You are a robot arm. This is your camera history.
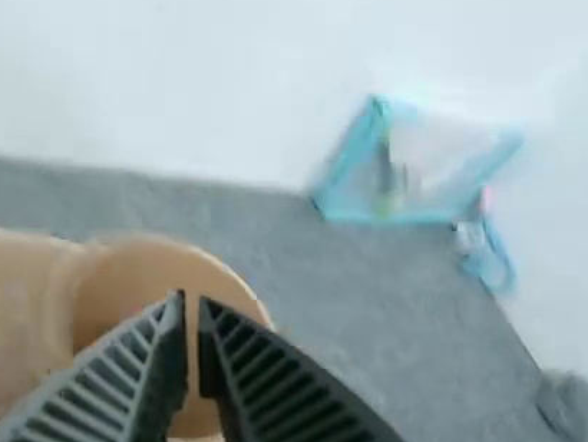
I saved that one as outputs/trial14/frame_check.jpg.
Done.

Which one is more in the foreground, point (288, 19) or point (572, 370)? point (288, 19)
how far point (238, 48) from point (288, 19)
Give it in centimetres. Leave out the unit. 3.9
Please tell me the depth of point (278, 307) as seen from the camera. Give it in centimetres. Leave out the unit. 51.5
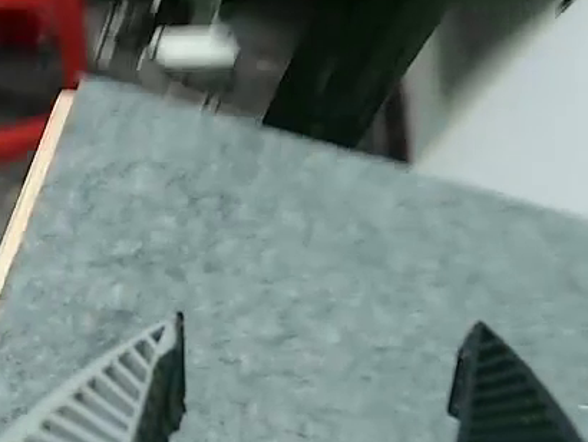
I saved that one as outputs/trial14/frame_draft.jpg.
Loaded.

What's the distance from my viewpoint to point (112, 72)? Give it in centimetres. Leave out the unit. 137.6
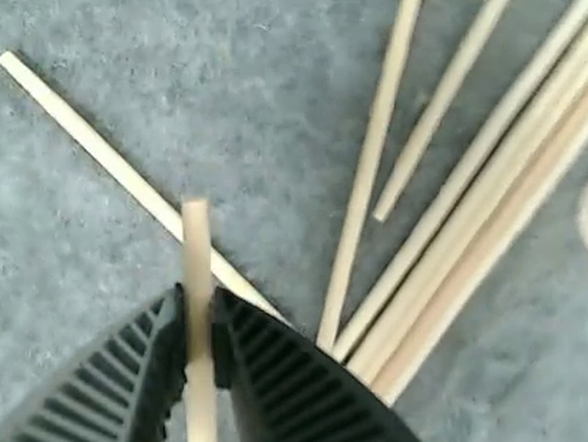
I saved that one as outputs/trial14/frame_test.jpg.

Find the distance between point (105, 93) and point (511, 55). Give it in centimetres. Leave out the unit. 13.0
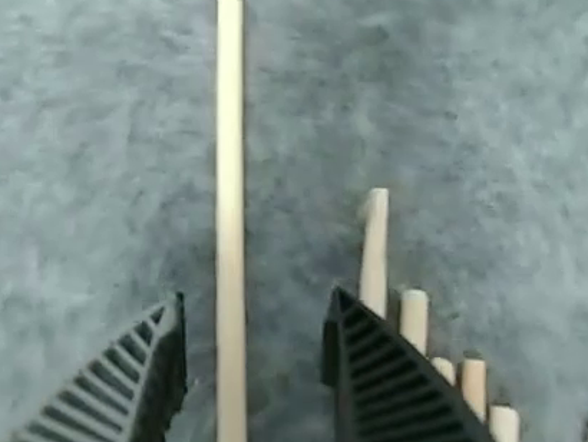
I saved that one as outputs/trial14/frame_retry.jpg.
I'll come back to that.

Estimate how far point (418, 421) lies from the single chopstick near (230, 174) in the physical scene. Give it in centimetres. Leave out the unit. 6.9
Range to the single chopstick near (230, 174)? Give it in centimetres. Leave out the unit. 14.0
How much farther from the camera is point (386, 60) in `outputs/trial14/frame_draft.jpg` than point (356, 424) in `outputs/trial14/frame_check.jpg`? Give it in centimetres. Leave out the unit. 103.3
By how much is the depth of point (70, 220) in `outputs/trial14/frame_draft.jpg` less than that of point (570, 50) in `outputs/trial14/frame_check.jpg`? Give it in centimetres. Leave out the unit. 33.4
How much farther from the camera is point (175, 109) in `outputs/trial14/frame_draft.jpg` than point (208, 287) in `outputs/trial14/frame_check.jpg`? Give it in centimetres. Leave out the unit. 6.8
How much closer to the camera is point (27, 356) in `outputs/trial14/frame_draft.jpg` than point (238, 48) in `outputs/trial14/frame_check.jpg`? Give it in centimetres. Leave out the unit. 21.4
